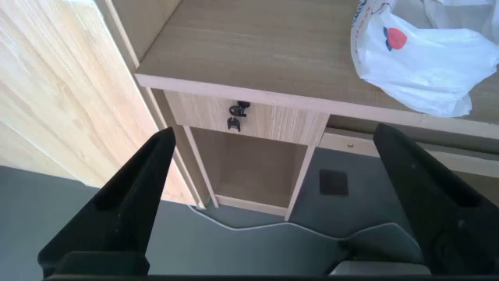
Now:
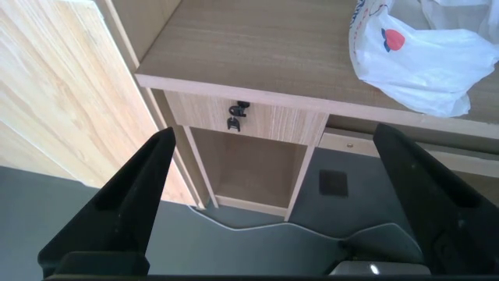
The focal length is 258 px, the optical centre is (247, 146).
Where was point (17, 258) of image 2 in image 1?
[17, 258]
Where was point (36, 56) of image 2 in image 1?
[35, 56]
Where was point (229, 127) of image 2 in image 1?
[229, 127]
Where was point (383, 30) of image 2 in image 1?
[385, 28]
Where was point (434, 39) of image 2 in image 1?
[436, 39]
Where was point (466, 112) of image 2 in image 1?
[467, 113]
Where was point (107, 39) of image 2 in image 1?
[106, 39]
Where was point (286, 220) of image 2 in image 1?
[286, 220]
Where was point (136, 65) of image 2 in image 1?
[136, 65]
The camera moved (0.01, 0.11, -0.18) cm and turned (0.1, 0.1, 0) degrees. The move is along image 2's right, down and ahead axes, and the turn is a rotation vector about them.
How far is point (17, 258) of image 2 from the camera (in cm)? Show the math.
Match in image 1: (17, 258)
Lens distortion: small
Without the rotation = (17, 258) rotated by (-0.1, -0.1, 0) degrees = (16, 259)
Shift in x = 16 - 17 = -1 px, too small to triangulate
Depth ≈ 95.0 cm
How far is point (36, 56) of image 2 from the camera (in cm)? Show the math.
Match in image 1: (35, 56)
Lens distortion: small
Without the rotation = (35, 56) rotated by (-0.1, -0.1, 0) degrees = (34, 56)
Shift in x = 34 - 36 = -2 px, too small to triangulate
Depth ≈ 44.2 cm
